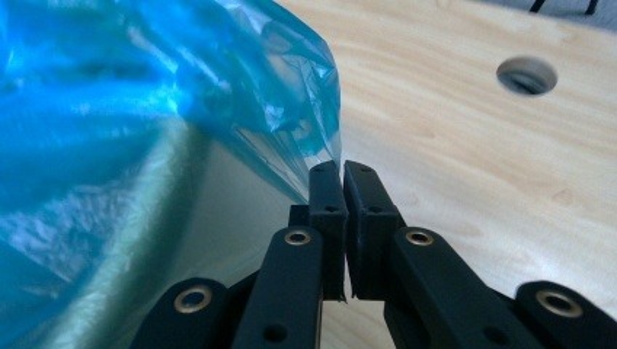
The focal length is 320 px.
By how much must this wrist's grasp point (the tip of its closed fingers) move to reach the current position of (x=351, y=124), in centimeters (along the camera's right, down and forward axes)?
(3.2, -5.4, 18.8)

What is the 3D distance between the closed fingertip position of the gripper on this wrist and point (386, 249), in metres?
0.040

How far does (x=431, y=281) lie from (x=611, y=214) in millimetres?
259

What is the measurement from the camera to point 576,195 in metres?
0.236

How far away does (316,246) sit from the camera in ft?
0.222

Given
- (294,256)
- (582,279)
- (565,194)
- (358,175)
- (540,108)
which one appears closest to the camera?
(294,256)

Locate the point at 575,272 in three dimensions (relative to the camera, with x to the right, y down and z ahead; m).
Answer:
(0.181, 0.067, 0.212)

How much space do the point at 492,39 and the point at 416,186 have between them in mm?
188

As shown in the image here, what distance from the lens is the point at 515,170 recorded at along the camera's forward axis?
0.252m

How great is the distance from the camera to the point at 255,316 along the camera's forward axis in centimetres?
5.0

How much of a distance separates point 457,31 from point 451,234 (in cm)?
22.6

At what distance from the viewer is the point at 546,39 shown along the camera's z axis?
0.309m

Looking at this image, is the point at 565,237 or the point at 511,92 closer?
the point at 565,237

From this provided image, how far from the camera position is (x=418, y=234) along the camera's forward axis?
0.073 metres

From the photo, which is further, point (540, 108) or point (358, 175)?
point (540, 108)

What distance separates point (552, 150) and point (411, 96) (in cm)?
12.4

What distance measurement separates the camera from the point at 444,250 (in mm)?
66

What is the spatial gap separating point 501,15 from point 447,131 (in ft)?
0.541

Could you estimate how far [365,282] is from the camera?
3.13 inches

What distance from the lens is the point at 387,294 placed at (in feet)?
0.253

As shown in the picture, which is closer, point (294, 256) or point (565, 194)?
point (294, 256)

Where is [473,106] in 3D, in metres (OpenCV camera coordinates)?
(0.151, -0.061, 0.287)

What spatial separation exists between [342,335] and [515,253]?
136 mm

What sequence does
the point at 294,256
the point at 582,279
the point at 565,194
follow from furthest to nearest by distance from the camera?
the point at 565,194 > the point at 582,279 > the point at 294,256

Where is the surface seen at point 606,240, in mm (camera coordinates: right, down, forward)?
(207, 46, 218)

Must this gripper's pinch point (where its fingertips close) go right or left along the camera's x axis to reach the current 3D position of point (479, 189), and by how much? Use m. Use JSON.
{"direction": "right", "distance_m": 0.127}

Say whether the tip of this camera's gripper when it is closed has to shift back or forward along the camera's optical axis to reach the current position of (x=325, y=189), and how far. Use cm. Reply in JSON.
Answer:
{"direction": "back", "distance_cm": 2.3}
